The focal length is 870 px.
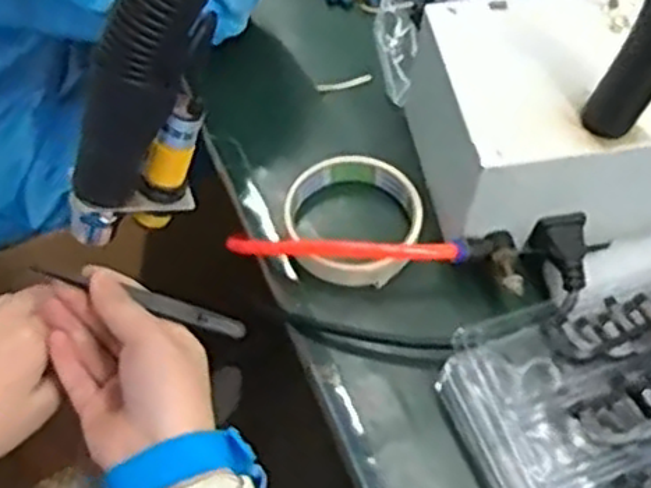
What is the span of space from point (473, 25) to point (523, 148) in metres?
0.094

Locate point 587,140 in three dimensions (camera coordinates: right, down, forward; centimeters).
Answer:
(14.1, -5.6, 47.7)

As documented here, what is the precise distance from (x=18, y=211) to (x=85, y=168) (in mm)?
397

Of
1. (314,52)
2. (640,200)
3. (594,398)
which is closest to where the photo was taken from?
(594,398)

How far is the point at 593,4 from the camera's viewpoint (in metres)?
0.532

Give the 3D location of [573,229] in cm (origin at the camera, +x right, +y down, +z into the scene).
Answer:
(14.7, -0.9, 52.6)

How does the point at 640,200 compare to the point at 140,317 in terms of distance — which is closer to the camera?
the point at 140,317

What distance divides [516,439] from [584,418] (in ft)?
0.121

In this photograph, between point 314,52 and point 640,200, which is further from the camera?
point 314,52

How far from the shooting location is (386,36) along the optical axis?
0.644m

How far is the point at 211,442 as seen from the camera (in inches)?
15.27

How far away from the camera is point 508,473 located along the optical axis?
463 millimetres

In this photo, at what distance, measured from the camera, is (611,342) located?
483 millimetres

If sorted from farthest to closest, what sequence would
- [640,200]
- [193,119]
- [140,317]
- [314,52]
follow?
[314,52] > [640,200] > [140,317] > [193,119]

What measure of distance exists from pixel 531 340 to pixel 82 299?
0.241 m

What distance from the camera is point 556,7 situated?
20.88 inches

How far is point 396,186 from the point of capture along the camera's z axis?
56.8 cm

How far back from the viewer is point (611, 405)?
464 millimetres

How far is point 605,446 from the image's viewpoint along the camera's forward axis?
45.5cm

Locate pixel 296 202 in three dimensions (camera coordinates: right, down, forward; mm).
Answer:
(-19, -27, 564)

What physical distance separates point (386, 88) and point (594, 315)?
0.220 m

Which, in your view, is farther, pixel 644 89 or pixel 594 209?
pixel 594 209

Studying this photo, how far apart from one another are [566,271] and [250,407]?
56.0cm
